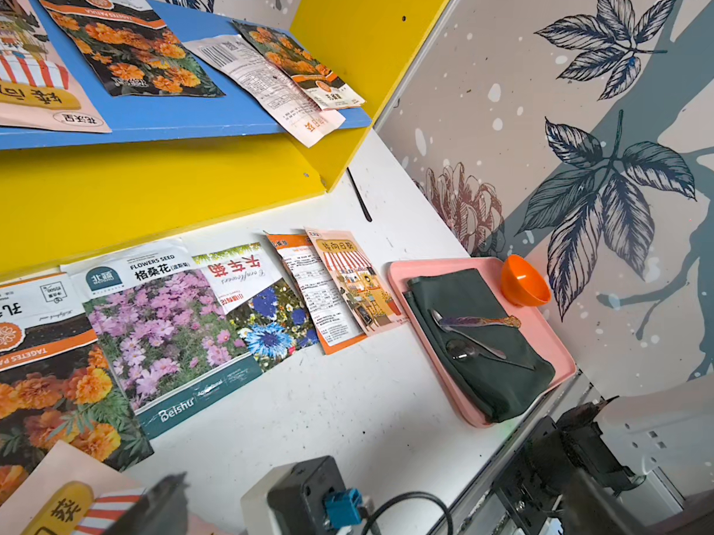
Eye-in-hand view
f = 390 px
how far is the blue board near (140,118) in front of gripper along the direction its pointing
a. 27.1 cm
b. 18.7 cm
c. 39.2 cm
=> a
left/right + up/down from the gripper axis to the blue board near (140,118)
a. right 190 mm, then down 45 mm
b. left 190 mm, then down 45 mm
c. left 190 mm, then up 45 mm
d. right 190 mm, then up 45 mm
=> c
